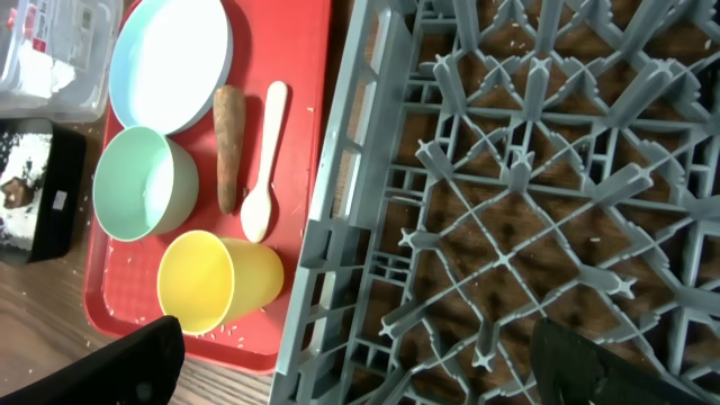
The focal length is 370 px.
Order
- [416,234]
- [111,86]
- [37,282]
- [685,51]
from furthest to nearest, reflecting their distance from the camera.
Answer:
[37,282]
[111,86]
[685,51]
[416,234]

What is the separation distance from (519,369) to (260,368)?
8.30 inches

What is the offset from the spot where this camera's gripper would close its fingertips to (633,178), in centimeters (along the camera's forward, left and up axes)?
(7.6, -13.1, 4.6)

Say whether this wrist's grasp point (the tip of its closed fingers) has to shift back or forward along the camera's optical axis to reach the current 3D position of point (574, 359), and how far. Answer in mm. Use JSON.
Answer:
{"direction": "back", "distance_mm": 18}

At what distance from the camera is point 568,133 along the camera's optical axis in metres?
0.26

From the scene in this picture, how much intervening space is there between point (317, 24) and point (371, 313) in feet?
0.90

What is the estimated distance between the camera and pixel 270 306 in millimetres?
338

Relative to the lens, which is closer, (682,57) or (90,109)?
(682,57)

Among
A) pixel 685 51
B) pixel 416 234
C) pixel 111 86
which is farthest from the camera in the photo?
pixel 111 86

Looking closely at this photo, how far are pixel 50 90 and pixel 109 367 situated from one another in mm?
493

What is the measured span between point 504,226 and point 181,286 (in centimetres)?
25.8

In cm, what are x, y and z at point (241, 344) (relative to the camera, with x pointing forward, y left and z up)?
(34.6, 11.0, -13.6)

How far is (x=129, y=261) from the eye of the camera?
16.52 inches

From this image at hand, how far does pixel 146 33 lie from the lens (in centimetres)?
44.6

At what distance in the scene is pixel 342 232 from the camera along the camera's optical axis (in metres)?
0.25

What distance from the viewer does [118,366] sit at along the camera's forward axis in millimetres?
70

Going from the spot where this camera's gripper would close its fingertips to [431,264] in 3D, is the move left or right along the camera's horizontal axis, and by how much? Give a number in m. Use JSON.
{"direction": "right", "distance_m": 0.059}

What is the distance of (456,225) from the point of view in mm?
272

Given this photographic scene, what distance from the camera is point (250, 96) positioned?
0.38m

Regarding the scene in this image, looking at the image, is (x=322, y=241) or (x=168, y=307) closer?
(x=322, y=241)

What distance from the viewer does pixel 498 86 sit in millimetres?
274

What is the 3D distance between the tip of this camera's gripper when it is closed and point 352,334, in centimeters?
21.0

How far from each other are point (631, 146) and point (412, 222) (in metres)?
0.16

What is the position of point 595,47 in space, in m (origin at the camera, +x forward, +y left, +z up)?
(0.259, -0.172, 0.111)

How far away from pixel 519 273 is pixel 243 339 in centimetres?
25.2

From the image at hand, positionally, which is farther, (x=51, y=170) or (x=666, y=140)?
(x=51, y=170)

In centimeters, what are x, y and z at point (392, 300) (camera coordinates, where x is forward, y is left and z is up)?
(29.4, -2.9, -8.0)
